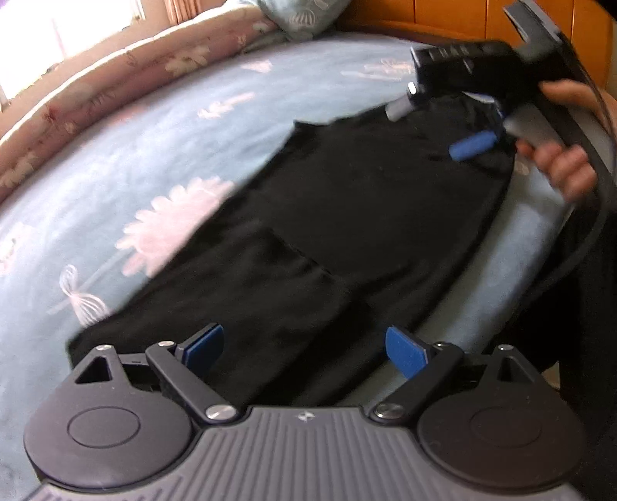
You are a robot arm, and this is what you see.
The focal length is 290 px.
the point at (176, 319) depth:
18.5 cm
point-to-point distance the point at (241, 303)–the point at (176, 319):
5.0 cm
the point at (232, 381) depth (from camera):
16.1 cm
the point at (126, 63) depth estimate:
63.9 cm
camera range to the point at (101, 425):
4.6 cm
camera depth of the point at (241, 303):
18.9 cm
